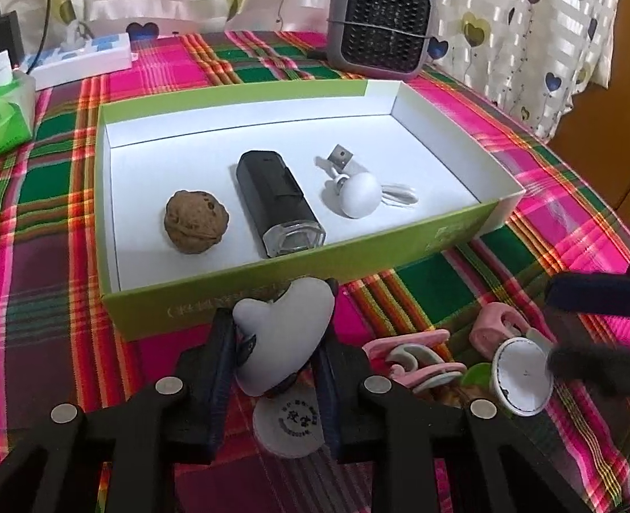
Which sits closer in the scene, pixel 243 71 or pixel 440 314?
pixel 440 314

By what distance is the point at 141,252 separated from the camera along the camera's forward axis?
0.155 m

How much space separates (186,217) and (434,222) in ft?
0.374

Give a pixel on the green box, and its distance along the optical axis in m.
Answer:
[470,233], 0.199 m

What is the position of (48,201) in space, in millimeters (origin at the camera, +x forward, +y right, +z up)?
(161, -157, 30)

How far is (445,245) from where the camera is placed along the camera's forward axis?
7.51 inches

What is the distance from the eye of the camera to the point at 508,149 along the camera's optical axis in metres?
0.315

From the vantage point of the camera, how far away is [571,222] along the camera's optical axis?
0.254m

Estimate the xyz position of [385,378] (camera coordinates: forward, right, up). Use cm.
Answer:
(8.4, 1.8, -3.1)

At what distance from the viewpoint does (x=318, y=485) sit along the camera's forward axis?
109mm

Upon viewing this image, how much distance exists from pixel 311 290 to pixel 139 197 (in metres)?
0.126

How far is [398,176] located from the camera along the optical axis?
235 mm

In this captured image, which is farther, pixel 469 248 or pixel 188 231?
pixel 469 248

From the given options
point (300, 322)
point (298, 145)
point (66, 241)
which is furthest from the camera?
point (298, 145)

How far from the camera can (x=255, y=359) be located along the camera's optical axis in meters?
0.099

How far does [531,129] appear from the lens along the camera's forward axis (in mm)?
772

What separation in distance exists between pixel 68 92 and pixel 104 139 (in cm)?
15.6

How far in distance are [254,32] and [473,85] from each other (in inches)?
19.94
